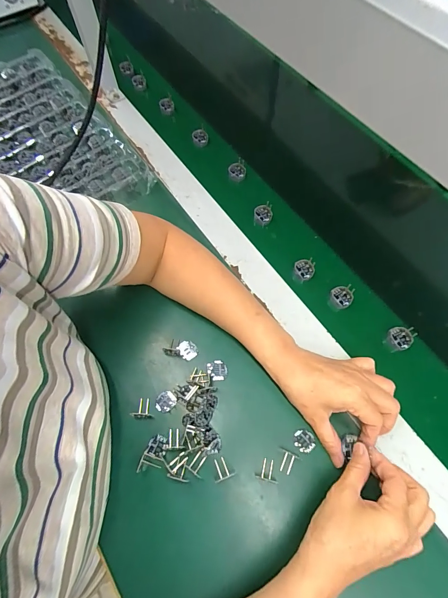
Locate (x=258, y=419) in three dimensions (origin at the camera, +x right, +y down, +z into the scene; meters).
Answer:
(0.040, 0.140, 0.376)

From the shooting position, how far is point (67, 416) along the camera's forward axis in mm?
300

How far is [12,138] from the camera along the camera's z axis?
21.20 inches

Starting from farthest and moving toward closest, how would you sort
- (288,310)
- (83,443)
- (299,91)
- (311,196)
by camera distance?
(311,196)
(299,91)
(288,310)
(83,443)

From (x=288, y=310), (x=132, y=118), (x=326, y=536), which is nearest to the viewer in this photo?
(x=326, y=536)

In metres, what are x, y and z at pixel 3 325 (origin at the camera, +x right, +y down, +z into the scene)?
(-0.172, 0.021, 0.252)

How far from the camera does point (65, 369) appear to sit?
30.5 cm

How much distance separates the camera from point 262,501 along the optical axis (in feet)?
1.10

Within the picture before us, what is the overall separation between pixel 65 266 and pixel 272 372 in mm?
235

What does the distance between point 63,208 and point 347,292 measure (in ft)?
1.15

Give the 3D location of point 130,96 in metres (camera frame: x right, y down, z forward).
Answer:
(-0.187, -0.406, 0.650)

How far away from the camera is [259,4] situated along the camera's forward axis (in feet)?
0.83

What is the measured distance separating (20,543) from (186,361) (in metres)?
0.22

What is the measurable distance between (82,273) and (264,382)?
9.38 inches

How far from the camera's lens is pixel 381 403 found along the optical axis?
0.34m

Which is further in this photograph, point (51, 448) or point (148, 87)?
point (148, 87)

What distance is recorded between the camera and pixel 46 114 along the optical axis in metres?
0.56

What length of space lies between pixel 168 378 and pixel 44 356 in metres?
0.15

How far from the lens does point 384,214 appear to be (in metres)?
0.85

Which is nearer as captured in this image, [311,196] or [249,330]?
[249,330]

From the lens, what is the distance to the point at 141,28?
1.19 m

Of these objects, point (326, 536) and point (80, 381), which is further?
point (80, 381)

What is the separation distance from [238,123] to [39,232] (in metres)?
1.29
